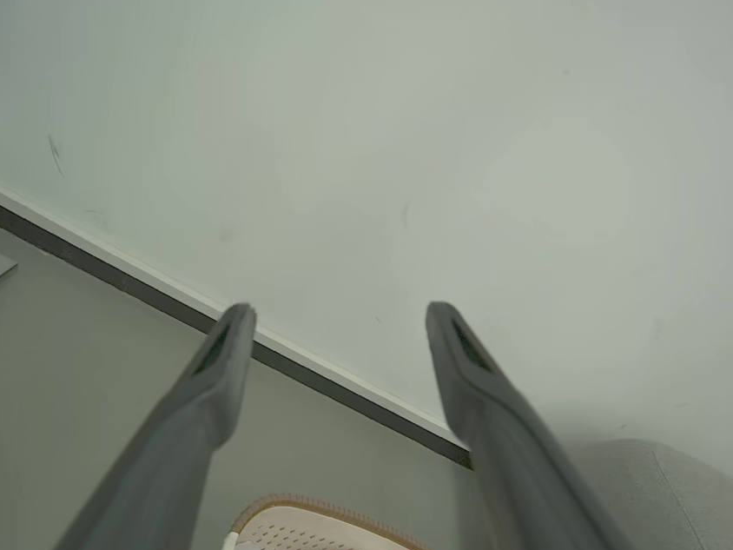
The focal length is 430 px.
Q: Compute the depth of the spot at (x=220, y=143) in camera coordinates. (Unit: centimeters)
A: 56.7
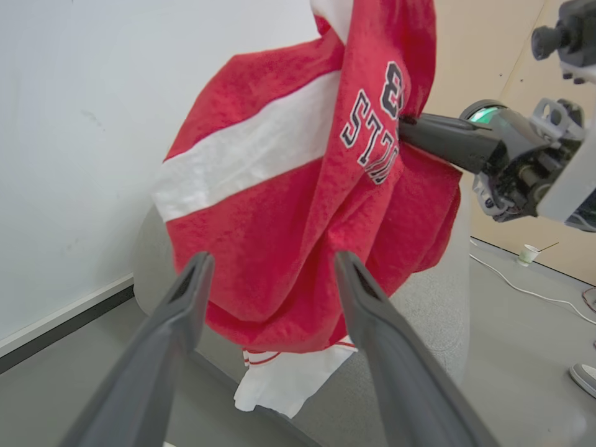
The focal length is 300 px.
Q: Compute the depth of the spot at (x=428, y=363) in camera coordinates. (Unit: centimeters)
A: 6.6
